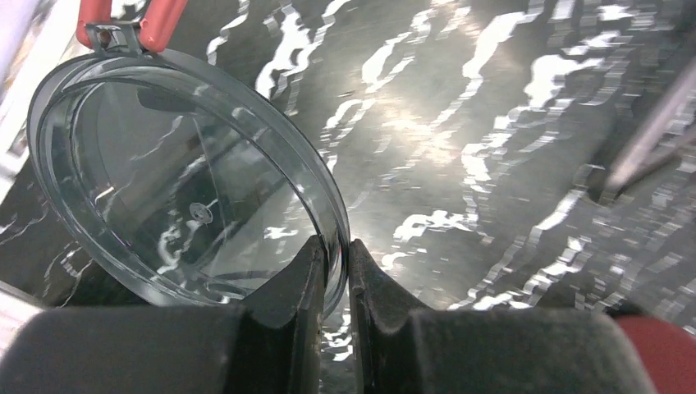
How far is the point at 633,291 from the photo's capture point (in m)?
0.334

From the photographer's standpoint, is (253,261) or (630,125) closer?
(253,261)

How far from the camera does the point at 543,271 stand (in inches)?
12.29

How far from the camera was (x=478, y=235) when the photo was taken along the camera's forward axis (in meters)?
0.292

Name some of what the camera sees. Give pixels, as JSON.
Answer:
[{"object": "clear round lid", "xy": [189, 189]}]

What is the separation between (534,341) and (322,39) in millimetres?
234

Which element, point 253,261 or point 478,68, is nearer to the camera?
point 253,261

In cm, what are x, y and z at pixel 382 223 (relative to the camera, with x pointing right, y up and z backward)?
(3.2, -1.8, -27.7)

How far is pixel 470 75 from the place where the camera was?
252mm

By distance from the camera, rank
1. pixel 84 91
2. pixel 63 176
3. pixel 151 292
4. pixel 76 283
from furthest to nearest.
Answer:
1. pixel 76 283
2. pixel 151 292
3. pixel 63 176
4. pixel 84 91

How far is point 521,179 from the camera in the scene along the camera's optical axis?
0.282 m

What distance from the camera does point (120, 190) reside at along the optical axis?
16.6 cm

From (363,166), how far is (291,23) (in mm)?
106

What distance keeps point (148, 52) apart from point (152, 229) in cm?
9.4

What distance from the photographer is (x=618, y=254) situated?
31.8 centimetres

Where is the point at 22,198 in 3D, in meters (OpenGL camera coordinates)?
(-0.214, 0.002, -0.235)

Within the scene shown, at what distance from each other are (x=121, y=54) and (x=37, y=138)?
6.6cm

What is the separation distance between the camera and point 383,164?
0.863 feet
